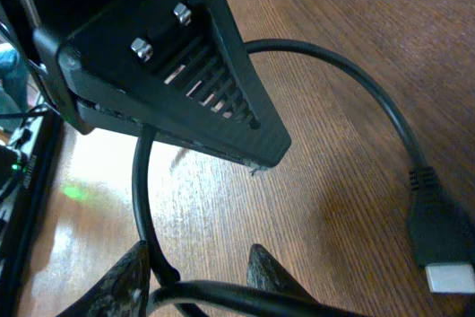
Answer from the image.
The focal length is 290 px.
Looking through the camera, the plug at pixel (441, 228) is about 11.9 cm away.
